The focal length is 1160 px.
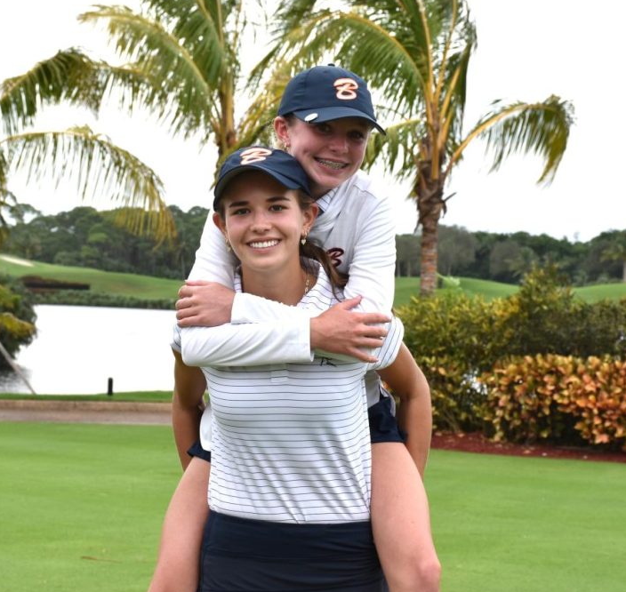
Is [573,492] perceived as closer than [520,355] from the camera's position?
Yes

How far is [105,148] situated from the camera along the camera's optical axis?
67.6ft

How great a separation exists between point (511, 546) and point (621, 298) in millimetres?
8112

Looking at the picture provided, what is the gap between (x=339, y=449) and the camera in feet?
9.91

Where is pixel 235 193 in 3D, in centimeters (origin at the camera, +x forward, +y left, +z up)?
(315, 21, 28)

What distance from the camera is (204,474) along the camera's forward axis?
10.8 ft

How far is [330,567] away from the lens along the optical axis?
120 inches

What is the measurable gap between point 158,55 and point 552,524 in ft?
42.3

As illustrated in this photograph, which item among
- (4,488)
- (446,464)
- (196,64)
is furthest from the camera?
(196,64)

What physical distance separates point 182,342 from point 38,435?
12.1 meters

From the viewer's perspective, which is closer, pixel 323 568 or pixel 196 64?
pixel 323 568

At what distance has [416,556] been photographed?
9.78 ft

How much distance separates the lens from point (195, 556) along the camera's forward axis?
313cm

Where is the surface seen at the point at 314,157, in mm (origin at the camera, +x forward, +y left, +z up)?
(3380, -4, 403)

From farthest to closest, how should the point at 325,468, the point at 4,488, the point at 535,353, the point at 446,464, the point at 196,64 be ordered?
the point at 196,64 → the point at 535,353 → the point at 446,464 → the point at 4,488 → the point at 325,468

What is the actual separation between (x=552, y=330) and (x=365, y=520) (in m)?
11.4

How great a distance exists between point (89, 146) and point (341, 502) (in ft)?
59.7

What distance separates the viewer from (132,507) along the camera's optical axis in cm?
833

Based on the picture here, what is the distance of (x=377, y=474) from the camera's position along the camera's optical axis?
10.3ft

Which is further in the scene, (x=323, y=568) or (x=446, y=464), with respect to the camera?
(x=446, y=464)

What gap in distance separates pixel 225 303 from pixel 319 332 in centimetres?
32

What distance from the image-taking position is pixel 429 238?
1923 cm

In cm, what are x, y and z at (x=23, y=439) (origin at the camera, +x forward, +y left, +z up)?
(1393, 349, -173)
